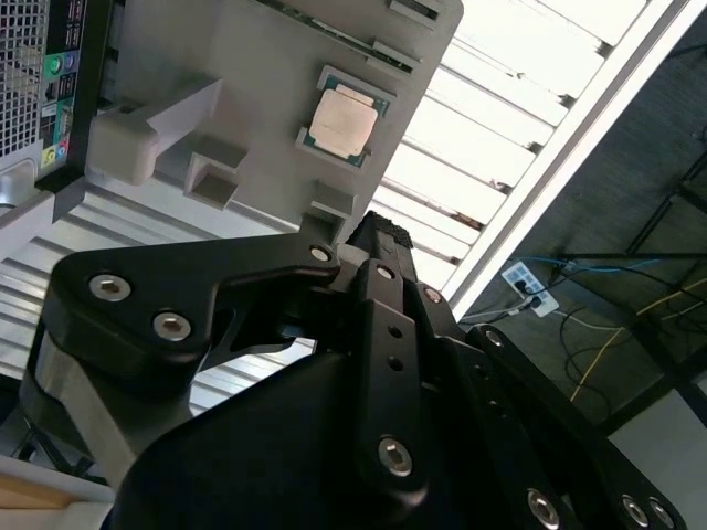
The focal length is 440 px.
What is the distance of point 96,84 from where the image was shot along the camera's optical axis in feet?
1.044

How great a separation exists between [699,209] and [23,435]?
266.7 centimetres

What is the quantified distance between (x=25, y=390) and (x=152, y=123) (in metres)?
0.181

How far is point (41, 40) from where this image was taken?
0.265 meters

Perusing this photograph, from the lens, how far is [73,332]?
69 mm

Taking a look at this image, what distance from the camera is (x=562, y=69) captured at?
31.5cm

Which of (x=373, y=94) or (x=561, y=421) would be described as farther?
(x=373, y=94)

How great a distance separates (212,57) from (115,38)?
70 millimetres

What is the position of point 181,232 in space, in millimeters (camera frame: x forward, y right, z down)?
(402, -157, -27)

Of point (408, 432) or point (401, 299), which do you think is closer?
point (408, 432)

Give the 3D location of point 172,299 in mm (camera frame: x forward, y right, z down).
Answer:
(78, -32, 7)

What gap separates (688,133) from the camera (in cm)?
111.1

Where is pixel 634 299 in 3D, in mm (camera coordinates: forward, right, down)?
(1357, 886, 119)

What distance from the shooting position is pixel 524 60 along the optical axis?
314 millimetres

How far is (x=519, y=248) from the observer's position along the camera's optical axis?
1301mm

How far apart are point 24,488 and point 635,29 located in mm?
1219

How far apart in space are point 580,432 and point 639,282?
147.7 centimetres

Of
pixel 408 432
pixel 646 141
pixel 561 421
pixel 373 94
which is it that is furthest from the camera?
pixel 646 141

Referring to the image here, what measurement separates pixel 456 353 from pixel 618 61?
0.314 m

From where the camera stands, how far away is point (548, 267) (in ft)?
4.328

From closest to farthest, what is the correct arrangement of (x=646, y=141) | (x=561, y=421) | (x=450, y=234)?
(x=561, y=421) → (x=450, y=234) → (x=646, y=141)

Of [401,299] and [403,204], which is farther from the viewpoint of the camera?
[403,204]

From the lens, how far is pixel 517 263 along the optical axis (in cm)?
132.0
